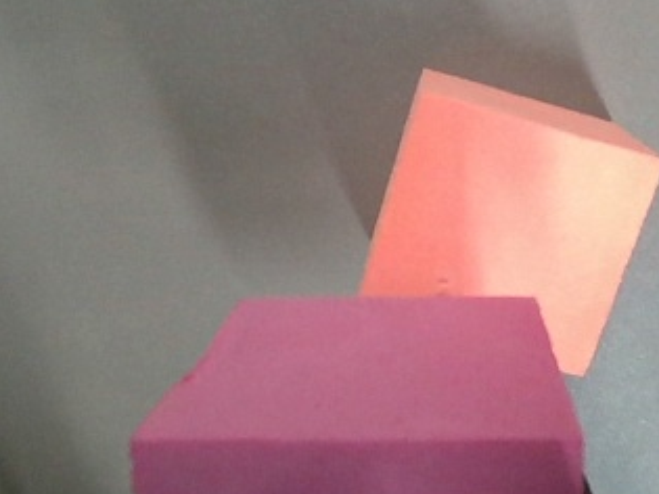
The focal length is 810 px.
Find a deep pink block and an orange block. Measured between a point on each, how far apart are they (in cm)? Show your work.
Deep pink block: at (358, 480), depth ≈ 10.8 cm
Orange block: at (517, 197), depth ≈ 19.6 cm
Gap in the image plane ≈ 4.7 cm
Depth gap = 19.6 - 10.8 = 8.8 cm
Distance = √(gap in the image plane² + depth gap²) = √(4.7² + 8.8²) = 10.0 cm
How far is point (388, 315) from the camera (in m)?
0.150
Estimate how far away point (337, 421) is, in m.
0.111
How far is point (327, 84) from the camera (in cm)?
24.8
